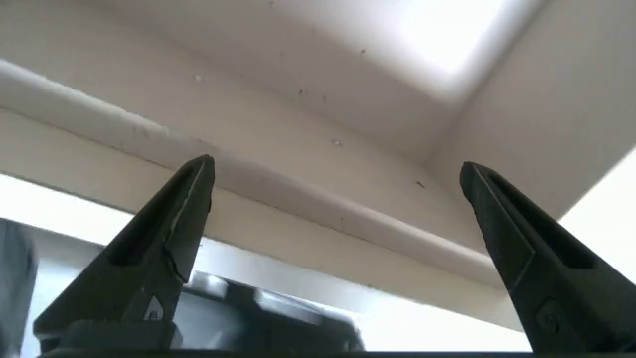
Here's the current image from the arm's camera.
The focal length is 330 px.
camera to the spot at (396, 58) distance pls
Approx. 10.4 in

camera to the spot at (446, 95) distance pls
Approx. 11.2 in

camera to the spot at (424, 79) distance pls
Approx. 10.8 in

